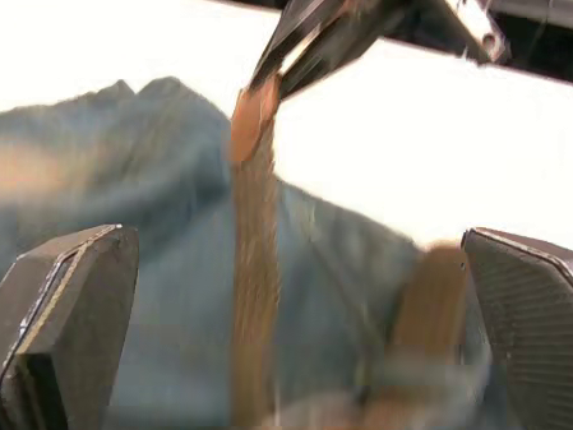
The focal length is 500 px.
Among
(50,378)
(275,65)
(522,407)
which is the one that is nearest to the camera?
(50,378)

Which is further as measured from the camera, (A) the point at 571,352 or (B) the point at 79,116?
(B) the point at 79,116

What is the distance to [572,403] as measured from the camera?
70 millimetres

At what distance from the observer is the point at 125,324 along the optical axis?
9.1cm

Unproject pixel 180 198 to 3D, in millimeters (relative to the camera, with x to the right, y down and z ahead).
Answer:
(-64, -10, 300)

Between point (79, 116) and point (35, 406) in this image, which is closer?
point (35, 406)

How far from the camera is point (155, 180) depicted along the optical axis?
0.304 m

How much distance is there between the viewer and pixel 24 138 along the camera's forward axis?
1.133ft

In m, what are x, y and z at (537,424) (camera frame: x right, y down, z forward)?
(0.040, 0.033, 0.079)

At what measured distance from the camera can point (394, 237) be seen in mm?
318

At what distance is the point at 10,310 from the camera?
0.063 m

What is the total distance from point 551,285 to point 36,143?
1.128 ft

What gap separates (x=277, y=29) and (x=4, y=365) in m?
0.171

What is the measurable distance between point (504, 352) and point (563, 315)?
20 millimetres

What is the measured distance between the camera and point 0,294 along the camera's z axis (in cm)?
6.7

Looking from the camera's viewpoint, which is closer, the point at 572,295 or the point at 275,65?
the point at 572,295

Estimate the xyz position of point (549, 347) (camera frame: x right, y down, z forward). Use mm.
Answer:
(39, 20, 75)

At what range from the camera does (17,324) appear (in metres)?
0.061

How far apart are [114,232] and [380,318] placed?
189mm

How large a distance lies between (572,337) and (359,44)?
15.5 centimetres

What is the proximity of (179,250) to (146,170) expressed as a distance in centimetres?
6.8

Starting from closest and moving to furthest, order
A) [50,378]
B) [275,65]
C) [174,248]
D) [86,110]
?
[50,378], [275,65], [174,248], [86,110]

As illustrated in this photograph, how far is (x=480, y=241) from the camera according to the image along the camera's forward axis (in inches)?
3.95
